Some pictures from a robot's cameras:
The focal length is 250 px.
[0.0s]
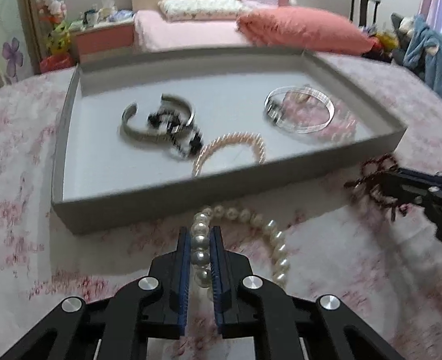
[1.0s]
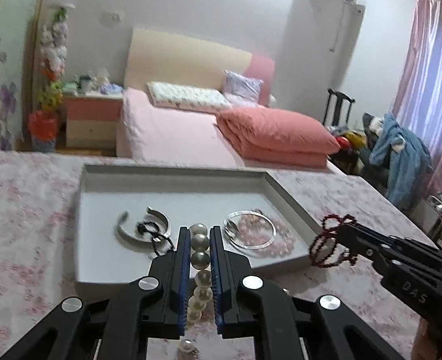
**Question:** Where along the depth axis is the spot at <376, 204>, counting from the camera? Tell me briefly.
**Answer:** I'd estimate 0.589 m.

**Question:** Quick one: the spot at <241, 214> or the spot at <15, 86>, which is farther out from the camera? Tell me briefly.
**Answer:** That's the spot at <15, 86>.

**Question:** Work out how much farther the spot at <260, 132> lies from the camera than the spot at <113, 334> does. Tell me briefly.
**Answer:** Something like 1.278 m.

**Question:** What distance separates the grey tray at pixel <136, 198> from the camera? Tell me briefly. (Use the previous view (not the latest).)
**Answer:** I'd estimate 0.135 m.

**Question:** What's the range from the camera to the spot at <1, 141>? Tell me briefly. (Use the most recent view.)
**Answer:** 1.171 m from the camera.

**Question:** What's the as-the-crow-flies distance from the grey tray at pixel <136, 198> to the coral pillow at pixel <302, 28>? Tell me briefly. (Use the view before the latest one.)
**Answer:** About 1.286 m apart.

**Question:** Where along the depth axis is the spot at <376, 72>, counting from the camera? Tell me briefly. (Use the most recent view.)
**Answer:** The camera is 2.413 m from the spot at <376, 72>.

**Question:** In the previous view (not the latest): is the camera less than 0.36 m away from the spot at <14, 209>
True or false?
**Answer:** true

